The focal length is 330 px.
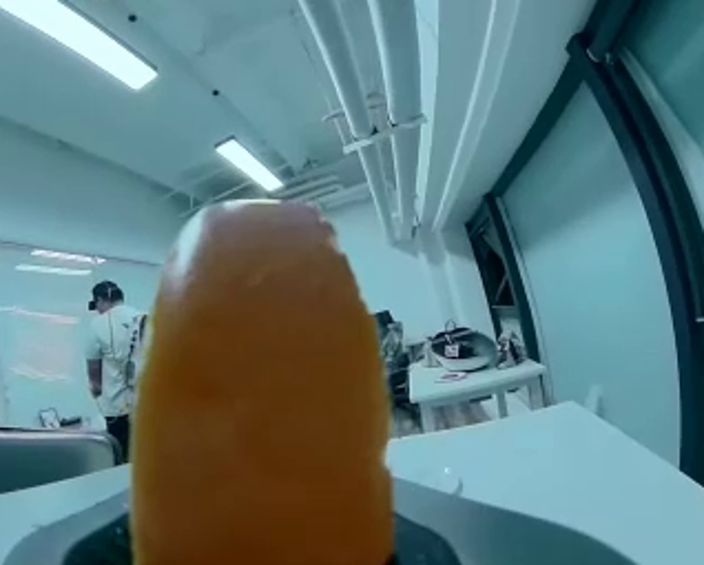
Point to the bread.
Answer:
[262, 428]

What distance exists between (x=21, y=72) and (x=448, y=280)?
14.984ft

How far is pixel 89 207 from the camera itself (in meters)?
2.709

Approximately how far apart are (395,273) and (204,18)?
11.853 feet

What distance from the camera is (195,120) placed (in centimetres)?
295.0

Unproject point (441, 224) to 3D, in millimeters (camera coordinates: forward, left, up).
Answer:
(3303, -860, 541)

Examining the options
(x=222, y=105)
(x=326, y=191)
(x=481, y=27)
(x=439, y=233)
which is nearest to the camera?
(x=481, y=27)

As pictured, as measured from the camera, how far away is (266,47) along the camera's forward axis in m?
2.302

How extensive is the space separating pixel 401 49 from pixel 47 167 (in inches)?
128.60

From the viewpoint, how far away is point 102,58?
140.1 cm

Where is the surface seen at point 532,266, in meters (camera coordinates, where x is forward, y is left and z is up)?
(2.288, -1.217, 0.108)

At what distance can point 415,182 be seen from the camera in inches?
98.42

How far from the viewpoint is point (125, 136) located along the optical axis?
2705 mm

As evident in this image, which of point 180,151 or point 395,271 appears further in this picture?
point 395,271

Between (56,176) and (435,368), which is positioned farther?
(56,176)

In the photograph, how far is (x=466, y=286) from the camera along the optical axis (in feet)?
11.355

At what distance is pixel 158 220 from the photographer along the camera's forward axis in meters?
3.791

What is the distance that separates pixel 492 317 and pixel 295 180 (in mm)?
2830
